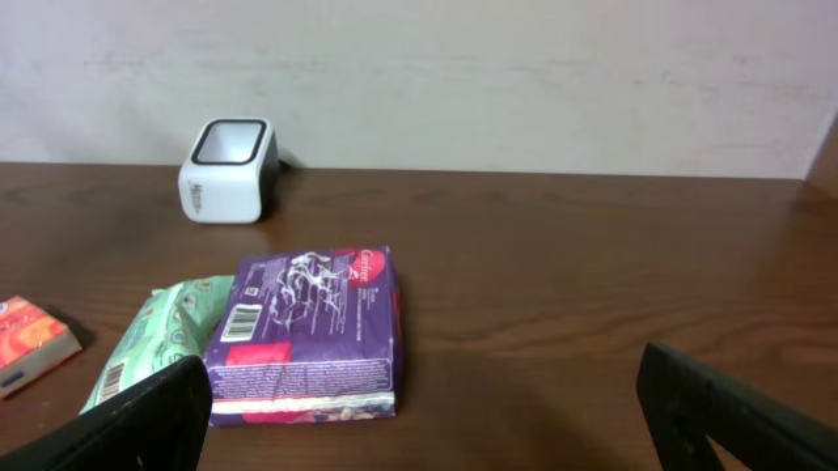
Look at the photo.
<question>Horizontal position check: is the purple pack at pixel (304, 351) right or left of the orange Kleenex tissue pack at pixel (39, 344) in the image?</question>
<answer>right</answer>
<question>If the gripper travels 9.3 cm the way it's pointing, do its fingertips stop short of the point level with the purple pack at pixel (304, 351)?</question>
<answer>yes</answer>
